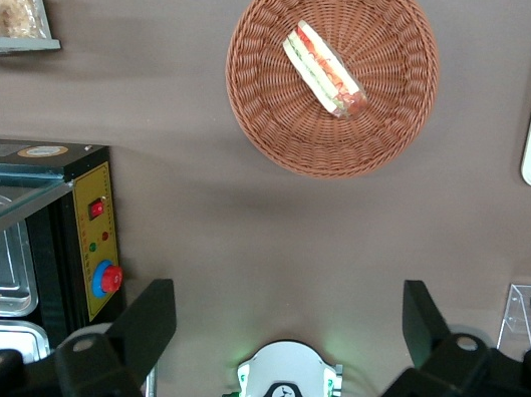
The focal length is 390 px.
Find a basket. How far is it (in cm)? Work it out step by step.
Location: (268, 126)
Endpoints: (225, 70), (438, 70)
Apparent span = 438 - 225 = 213 px
Real span ≈ 29.2 cm
Distance = focal length * real span / apparent span = 390 * 29.2 / 213 = 53.5 cm
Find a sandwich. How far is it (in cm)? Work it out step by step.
Location: (324, 69)
Endpoints: (306, 83), (338, 58)
Apparent span = sqrt((338 - 306)^2 + (83 - 58)^2) = 41 px
Real span ≈ 5.2 cm
Distance = focal length * real span / apparent span = 390 * 5.2 / 41 = 49.5 cm
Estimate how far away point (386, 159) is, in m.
0.572
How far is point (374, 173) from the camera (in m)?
0.636
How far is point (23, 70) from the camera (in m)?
0.590
